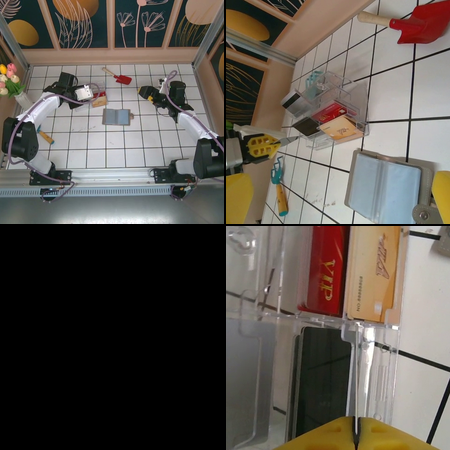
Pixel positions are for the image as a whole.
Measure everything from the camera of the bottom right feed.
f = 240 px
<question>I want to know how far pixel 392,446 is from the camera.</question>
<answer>The range from the camera to pixel 392,446 is 6.9 cm.</answer>
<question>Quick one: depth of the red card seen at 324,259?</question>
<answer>From where the picture was taken, the red card seen at 324,259 is about 16.0 cm away.</answer>
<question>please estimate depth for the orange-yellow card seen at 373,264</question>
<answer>In camera coordinates, the orange-yellow card seen at 373,264 has a depth of 17.8 cm.</answer>
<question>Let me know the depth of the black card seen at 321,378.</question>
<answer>The distance from the camera to the black card seen at 321,378 is 16.3 cm.</answer>
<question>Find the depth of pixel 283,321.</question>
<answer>The camera is separated from pixel 283,321 by 24.6 cm.</answer>
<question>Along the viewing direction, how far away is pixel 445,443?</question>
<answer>The range from the camera to pixel 445,443 is 18.3 cm.</answer>
